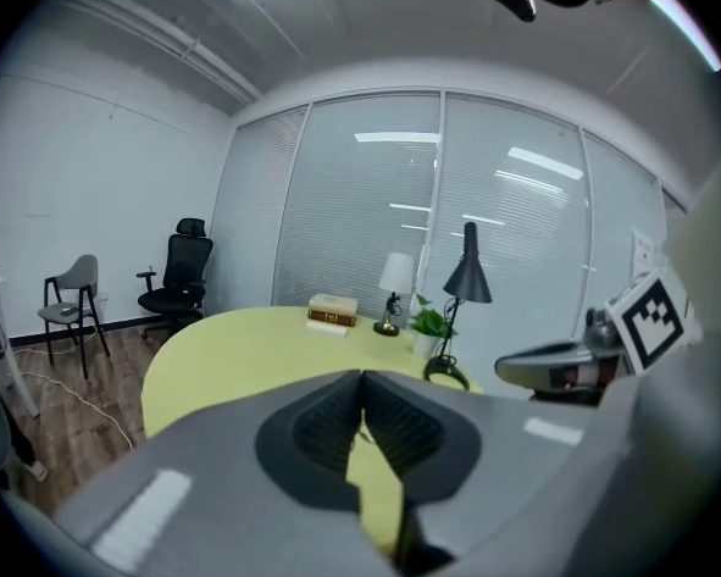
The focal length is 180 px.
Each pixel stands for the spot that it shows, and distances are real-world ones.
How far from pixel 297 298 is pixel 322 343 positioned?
0.785m

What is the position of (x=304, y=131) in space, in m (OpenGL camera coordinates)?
(-0.471, 1.328, -1.207)

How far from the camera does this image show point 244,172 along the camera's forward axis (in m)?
1.457

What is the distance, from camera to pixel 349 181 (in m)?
1.135

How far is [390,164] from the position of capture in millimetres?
1040

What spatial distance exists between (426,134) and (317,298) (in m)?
1.238

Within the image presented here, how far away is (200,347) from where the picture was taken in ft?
1.357

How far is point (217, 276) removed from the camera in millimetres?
1682

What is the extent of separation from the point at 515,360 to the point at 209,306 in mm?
2539

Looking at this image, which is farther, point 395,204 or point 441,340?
point 395,204

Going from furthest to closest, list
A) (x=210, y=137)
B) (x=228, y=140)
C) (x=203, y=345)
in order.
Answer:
(x=228, y=140) → (x=210, y=137) → (x=203, y=345)

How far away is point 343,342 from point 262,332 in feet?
0.980

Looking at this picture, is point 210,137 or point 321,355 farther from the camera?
point 210,137

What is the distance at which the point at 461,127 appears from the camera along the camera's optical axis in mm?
861

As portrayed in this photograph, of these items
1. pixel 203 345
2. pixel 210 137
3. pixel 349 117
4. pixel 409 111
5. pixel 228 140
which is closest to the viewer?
pixel 203 345

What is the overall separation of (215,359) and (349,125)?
63.64 inches

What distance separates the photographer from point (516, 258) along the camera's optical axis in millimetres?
864

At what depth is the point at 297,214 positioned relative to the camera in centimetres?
128.2

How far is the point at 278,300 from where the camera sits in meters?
1.397

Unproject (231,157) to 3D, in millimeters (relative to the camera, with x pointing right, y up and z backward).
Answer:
(-1461, 1463, -1520)

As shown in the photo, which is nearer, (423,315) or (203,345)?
(203,345)

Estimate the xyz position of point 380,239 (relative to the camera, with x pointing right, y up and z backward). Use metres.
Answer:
(0.122, 0.303, -1.110)

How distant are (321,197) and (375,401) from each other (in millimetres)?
1359
